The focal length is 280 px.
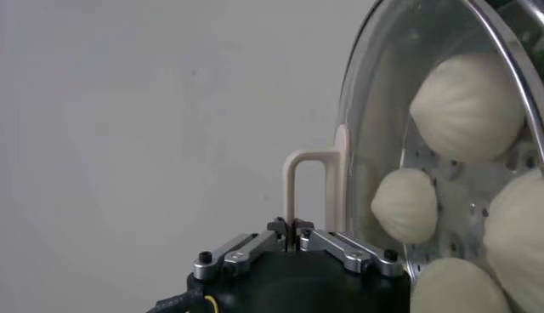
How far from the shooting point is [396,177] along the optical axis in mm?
295

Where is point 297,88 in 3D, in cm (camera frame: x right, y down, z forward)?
(4.1, -12.9, 50.8)

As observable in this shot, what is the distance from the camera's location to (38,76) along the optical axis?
1.685 feet

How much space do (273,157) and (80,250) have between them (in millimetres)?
418

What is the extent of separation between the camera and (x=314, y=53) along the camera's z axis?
0.50 meters

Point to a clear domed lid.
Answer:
(374,102)

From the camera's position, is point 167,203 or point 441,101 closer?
point 441,101

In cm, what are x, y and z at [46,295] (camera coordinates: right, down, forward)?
(-45.3, 27.0, 54.9)

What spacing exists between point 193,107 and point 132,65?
0.14m

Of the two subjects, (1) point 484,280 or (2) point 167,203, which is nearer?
(1) point 484,280

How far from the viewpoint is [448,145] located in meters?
0.20

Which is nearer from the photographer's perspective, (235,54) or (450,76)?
(450,76)

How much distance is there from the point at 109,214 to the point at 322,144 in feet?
1.40

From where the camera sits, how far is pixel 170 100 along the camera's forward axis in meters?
0.51

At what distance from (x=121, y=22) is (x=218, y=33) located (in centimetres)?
17.6

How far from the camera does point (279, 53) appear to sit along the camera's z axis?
504 mm

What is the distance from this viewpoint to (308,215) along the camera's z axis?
52.2cm

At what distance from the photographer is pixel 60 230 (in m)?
0.54
